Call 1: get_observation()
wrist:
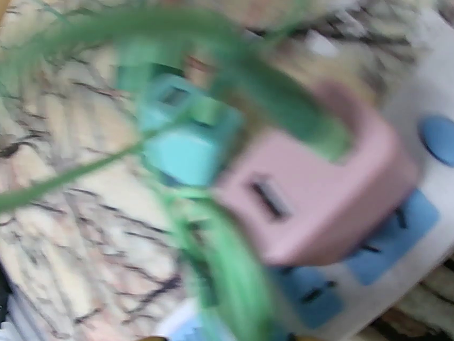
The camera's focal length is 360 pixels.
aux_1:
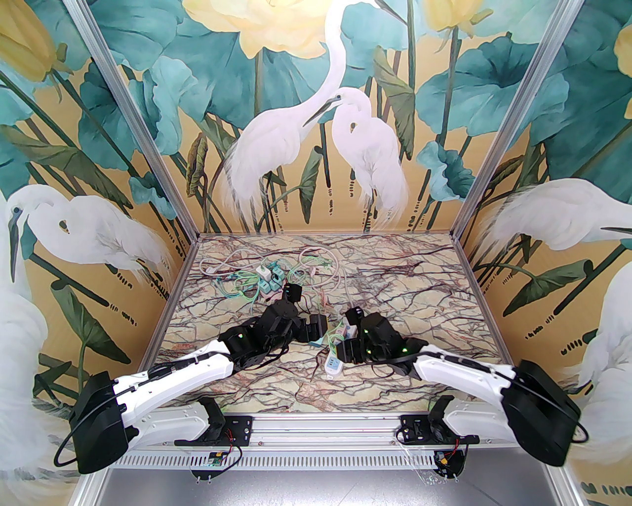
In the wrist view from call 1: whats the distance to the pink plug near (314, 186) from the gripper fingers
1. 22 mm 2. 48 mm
2
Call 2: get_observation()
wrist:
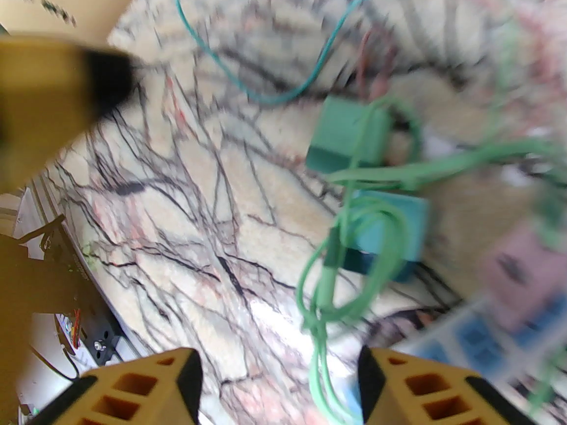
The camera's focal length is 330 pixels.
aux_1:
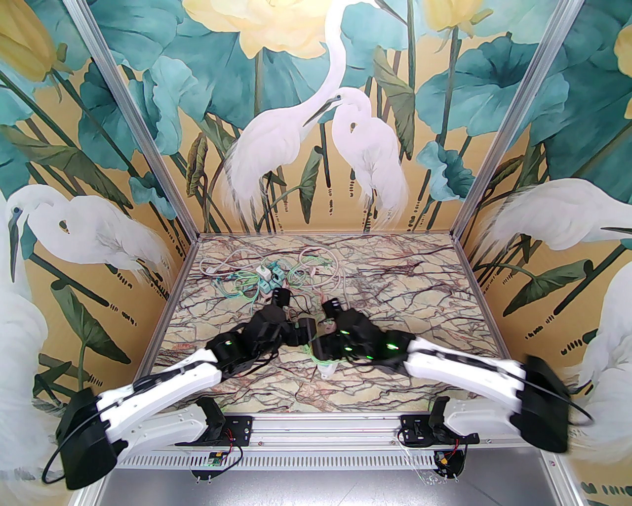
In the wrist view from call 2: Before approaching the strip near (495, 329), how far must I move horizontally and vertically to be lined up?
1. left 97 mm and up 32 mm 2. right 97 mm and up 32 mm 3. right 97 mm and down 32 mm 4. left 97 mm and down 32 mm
3
